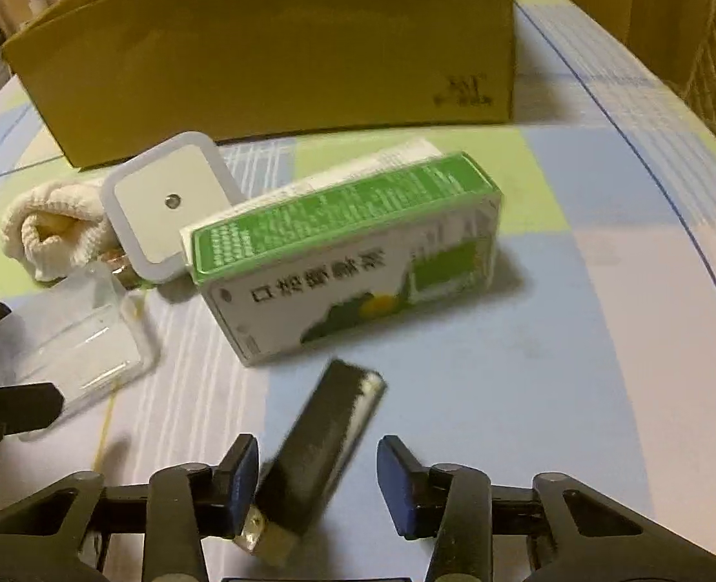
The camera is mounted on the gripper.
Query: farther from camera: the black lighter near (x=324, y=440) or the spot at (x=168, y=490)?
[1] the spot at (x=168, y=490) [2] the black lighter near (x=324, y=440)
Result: 2
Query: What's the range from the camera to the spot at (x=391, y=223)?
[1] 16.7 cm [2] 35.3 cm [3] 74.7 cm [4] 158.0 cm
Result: 1
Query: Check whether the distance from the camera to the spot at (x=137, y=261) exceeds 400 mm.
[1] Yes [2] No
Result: 2
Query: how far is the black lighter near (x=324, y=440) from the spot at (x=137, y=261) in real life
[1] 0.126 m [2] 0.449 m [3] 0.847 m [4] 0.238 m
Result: 1
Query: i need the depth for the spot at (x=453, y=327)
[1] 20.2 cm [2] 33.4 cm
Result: 1
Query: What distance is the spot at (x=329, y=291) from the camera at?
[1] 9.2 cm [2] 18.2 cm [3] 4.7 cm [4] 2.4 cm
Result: 2
